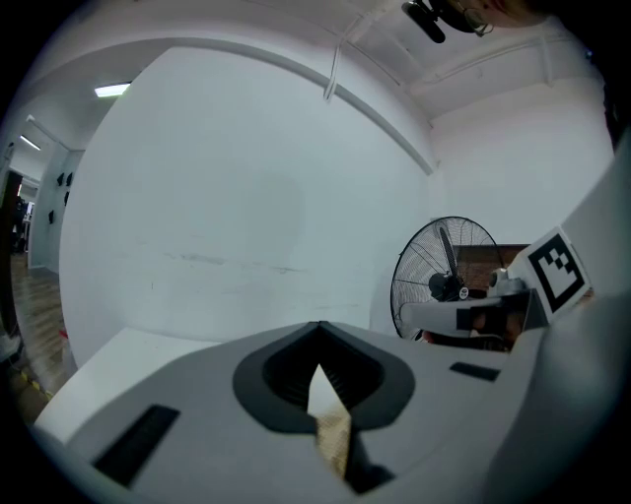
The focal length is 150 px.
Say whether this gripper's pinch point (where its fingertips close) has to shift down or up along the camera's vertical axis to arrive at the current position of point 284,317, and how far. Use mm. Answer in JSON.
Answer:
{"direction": "down", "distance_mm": 201}

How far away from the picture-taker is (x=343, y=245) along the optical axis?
2.238ft

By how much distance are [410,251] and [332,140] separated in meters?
0.69

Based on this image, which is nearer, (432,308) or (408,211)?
(432,308)

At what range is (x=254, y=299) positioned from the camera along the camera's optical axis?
0.50 m

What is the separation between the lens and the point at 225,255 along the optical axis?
17.98 inches

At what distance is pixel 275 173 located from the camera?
53.2cm

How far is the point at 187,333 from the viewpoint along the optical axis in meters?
0.38

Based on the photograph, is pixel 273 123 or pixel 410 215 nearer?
pixel 273 123

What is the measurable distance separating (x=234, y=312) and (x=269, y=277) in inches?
7.07

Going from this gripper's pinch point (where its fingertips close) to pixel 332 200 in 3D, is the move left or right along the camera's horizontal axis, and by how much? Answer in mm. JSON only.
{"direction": "right", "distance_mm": 71}

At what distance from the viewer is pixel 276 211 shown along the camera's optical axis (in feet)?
1.77

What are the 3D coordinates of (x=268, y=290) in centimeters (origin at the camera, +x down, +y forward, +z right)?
(14.2, 52.2, -17.2)

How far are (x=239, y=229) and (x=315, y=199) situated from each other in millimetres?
335

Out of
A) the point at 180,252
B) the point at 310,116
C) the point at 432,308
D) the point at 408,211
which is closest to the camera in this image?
the point at 432,308

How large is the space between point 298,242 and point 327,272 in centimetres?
18.4

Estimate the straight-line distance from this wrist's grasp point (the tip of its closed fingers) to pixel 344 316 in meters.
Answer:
0.64

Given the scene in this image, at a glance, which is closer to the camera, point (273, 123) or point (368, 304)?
point (273, 123)

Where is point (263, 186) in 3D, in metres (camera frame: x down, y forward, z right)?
(-0.247, 0.513, -0.194)

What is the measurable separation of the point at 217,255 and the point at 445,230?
39.43 inches

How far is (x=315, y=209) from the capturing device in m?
0.61

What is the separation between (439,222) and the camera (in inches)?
23.96

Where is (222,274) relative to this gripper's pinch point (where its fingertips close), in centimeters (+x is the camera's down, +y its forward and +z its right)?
(2.1, 34.1, -32.2)

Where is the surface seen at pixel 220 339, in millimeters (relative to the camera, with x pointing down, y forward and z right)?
(308, 429, -336)

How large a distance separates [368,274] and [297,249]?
1.363 ft

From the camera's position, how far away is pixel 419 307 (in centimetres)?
12.5

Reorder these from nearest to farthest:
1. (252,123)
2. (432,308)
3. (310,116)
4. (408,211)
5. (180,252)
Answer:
1. (432,308)
2. (180,252)
3. (252,123)
4. (310,116)
5. (408,211)
